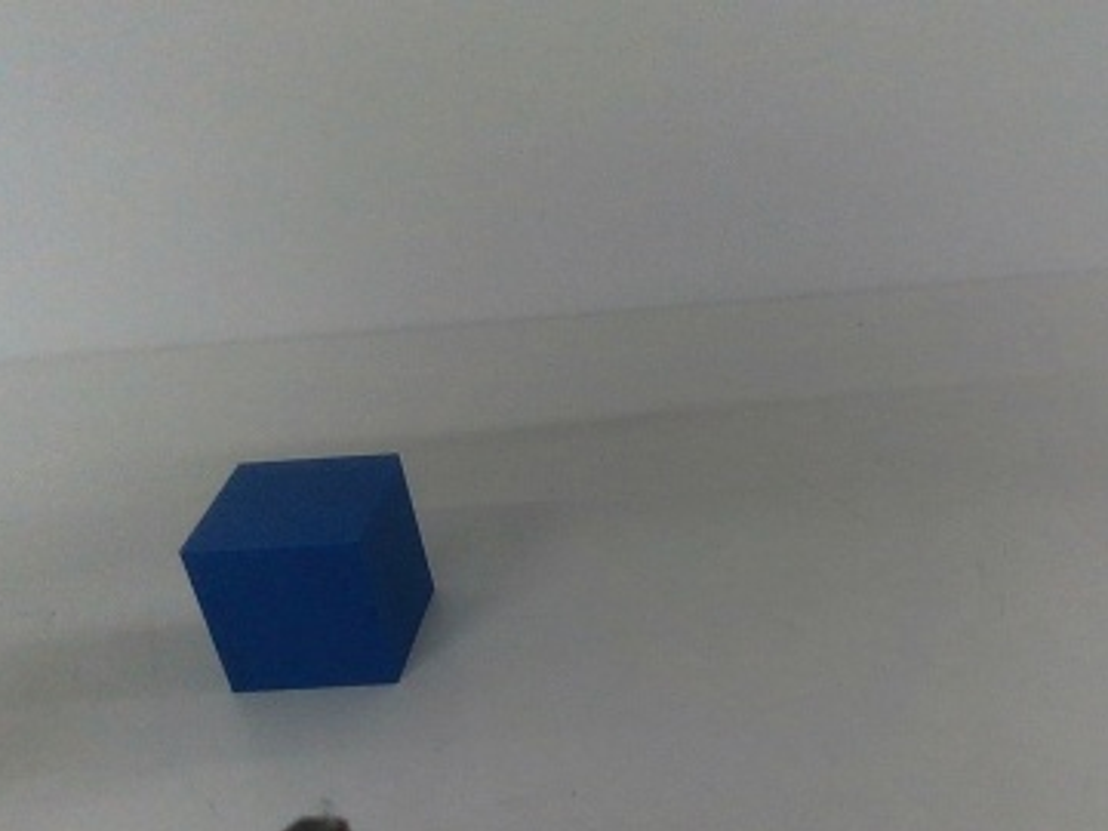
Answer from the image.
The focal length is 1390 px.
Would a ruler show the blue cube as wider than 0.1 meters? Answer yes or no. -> No.
